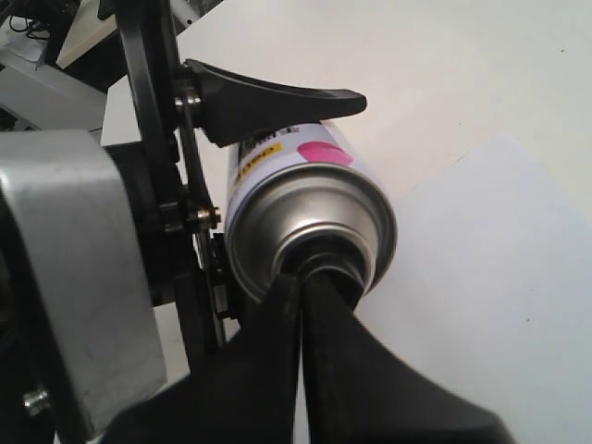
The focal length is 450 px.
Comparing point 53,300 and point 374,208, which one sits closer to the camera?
point 53,300

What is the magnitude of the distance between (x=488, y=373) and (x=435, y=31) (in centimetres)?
31.1

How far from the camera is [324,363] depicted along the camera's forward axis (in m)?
0.07

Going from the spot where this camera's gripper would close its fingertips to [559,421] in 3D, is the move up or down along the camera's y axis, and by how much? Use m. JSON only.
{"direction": "down", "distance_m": 0.063}

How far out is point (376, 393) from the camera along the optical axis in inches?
2.49

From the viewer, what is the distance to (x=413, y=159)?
342mm

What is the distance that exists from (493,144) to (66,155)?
0.893ft

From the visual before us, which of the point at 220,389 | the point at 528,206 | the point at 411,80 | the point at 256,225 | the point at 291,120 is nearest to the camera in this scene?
the point at 220,389

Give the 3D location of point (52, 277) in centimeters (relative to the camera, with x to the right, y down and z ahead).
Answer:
(-6.1, 1.8, 11.6)

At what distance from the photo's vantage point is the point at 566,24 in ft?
1.12

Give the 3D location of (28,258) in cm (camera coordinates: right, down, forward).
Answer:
(-6.5, 1.3, 11.2)

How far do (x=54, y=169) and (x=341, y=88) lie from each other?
14.31 inches

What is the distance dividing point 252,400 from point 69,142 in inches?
3.81

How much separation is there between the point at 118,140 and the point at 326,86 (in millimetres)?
358

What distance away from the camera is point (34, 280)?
114 mm

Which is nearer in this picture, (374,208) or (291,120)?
(374,208)

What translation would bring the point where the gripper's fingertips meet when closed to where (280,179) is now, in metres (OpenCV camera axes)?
(-0.006, -0.042, 0.035)

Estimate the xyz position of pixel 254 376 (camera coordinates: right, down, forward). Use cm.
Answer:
(-0.6, 2.6, 6.9)

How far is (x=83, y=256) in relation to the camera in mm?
120

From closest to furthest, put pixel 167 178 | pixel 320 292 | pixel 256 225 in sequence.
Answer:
1. pixel 320 292
2. pixel 256 225
3. pixel 167 178

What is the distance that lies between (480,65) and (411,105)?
0.06 m

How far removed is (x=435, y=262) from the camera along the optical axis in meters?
0.28

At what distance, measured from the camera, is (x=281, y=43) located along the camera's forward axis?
1.880 feet

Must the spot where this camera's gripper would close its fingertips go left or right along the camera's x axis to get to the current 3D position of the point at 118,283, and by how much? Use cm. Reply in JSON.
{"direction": "left", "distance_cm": 5.0}

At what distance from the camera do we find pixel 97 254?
12.2cm

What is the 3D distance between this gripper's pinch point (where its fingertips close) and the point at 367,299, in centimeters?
17.8
